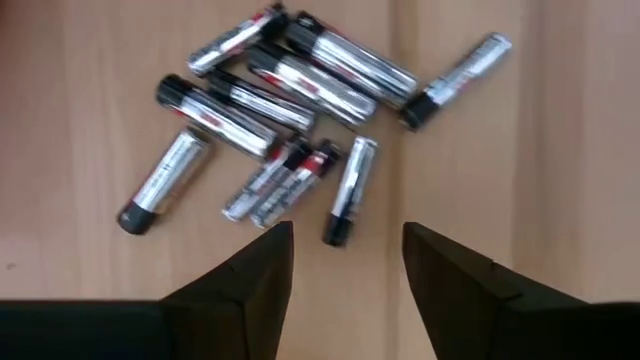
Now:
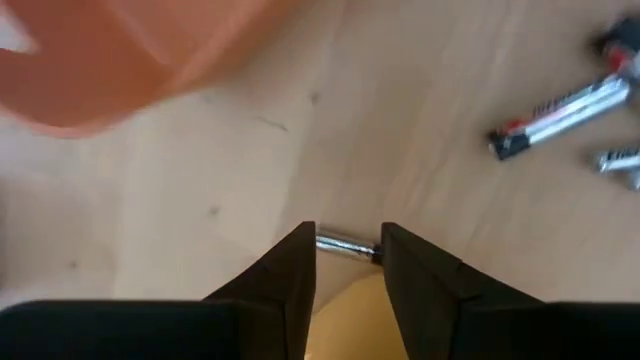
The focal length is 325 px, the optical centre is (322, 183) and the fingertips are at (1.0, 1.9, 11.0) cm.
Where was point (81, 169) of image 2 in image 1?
out of view
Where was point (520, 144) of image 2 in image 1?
[138, 213]
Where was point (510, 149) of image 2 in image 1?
[131, 220]
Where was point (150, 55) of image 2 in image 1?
out of view
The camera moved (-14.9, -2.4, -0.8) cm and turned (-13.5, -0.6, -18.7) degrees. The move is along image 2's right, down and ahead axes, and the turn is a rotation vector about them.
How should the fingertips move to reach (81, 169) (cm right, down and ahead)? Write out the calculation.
Same point in image 1: out of view, so can't triangulate
Depth by eye ≈ 19.8 cm
Right of the camera ≈ -14.9 cm
Down from the camera ≈ -0.9 cm
From the fingertips = (right, down, depth) − fingertips = (-14.9, -0.9, 19.8) − (1.0, 1.9, 11.0) = (-15.9, -2.8, 8.8) cm
Between the fingers? no
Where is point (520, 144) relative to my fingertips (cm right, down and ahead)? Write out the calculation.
Same point in image 1: (138, 213)
Lens distortion: small
Corrected for the turn = (138, 213) rotated by (13.5, 0.6, 18.7) degrees = (150, 76)
Disparity in x = 150 − 520 = -370 px
Pixels from centre = 150 − 322 = -172 px
Depth = (focal length × move right − pixels from centre × move ahead) / disparity = (325 × (-14.9) − (-172) × (-0.8)) / (-370) = (-4842.5 − 137.6) / (-370) = -4980.1 / (-370) = 13.5 cm
Right of the camera = (x − centre x) × depth / focal length = (520 − 322) × 13.5 / 325 = 8.2 cm
Down from the camera = (y − centre y) × depth / focal length = (144 − 183) × 13.5 / 325 = -1.6 cm
From the fingertips = (right, down, depth) − fingertips = (8.2, -1.6, 13.5) − (1.0, 1.9, 11.0) = (7.2, -3.5, 2.5) cm
Between the fingers? no
